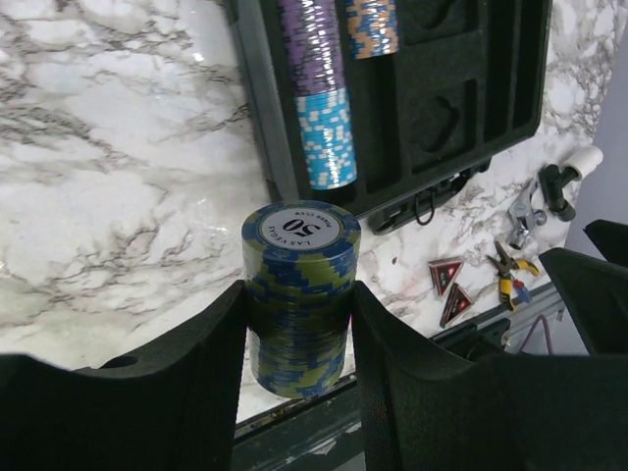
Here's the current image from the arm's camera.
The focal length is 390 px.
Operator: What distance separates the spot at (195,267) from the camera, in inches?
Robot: 12.4 inches
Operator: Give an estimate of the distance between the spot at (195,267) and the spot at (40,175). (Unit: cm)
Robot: 12.4 centimetres
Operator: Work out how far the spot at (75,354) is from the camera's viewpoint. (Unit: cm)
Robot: 28.3 centimetres
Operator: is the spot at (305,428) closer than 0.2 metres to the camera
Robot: nope
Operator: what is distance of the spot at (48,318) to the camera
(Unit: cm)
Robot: 26.5 centimetres
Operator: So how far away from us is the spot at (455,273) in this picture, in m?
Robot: 0.522 metres
